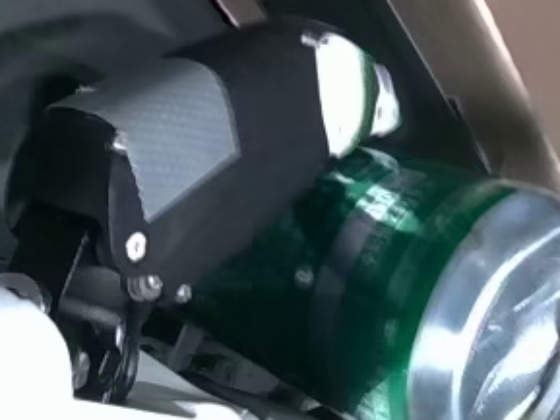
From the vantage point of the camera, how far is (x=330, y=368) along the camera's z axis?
0.429 feet

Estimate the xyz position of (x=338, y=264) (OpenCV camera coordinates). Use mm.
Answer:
(10, 9, 129)

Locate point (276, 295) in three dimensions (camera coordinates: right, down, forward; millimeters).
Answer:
(-1, 15, 140)

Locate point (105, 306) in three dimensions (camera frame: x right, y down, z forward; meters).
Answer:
(-0.022, 0.012, 0.098)

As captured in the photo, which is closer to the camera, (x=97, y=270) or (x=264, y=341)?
(x=97, y=270)

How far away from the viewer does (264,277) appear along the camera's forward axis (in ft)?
0.470

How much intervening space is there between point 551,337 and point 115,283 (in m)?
0.082

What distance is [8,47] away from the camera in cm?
19.1

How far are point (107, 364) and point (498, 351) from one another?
64mm

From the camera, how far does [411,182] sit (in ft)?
0.439

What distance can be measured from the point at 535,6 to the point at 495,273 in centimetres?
18.9

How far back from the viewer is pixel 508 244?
0.123 metres

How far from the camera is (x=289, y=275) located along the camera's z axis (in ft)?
0.446

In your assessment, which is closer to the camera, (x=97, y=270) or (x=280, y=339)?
(x=97, y=270)

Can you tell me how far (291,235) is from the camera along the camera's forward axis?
0.138 meters

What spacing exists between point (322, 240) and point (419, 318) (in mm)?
23

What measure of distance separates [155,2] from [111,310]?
0.141 meters

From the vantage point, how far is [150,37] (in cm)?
21.9

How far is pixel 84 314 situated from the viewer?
3.83 inches
